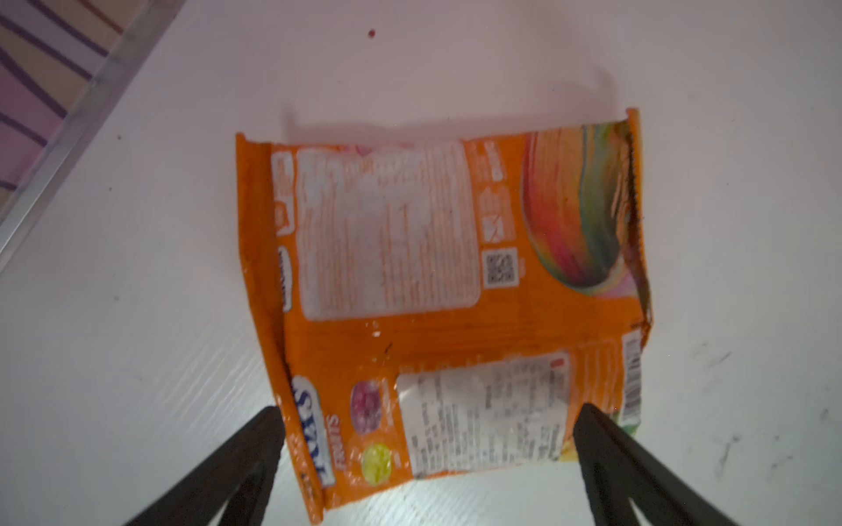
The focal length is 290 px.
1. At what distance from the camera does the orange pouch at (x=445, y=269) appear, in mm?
97 mm
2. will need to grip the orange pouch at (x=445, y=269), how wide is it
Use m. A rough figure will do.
0.14 m
